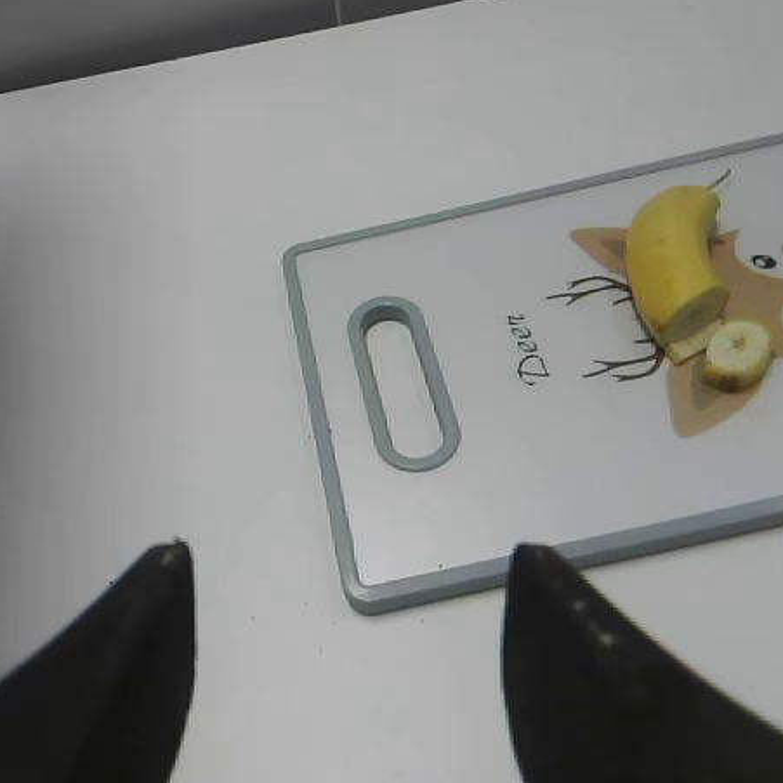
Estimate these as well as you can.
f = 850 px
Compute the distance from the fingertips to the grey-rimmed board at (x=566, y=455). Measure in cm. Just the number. 27
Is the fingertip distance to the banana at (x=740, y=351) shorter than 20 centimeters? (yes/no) No
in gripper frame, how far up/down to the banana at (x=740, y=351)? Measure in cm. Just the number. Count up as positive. -5
